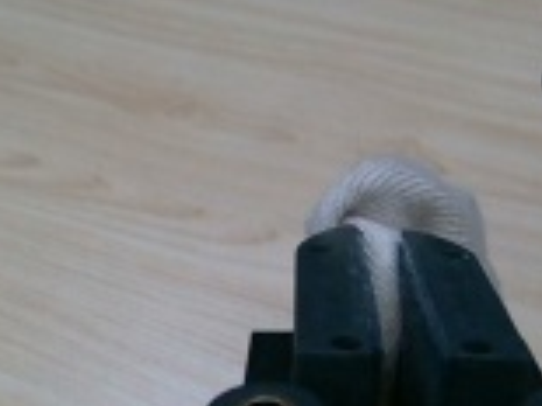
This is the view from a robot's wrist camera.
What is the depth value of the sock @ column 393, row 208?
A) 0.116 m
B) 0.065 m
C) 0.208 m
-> A) 0.116 m
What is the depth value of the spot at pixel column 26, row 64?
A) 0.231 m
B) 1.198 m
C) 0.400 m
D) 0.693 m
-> C) 0.400 m
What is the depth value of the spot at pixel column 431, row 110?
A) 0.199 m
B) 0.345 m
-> B) 0.345 m
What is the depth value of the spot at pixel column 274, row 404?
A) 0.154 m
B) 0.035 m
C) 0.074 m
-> C) 0.074 m
